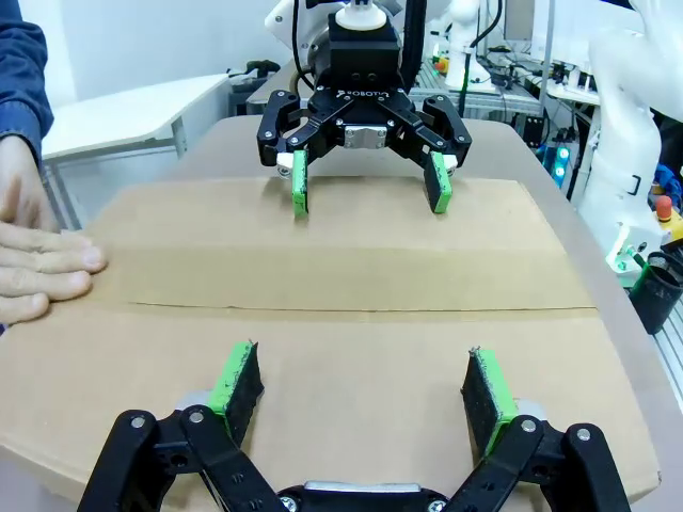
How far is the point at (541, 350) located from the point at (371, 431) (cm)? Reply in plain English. It's about 8.3cm.
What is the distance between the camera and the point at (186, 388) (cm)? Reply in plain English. Estimated at 14.3cm.
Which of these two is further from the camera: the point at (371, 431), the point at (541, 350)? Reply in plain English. The point at (541, 350), it's more distant.
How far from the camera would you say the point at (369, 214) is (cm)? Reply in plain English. Its depth is about 24.5cm.
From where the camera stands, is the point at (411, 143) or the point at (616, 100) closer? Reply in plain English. It's the point at (411, 143).
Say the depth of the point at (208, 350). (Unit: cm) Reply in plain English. 16.0cm from the camera.
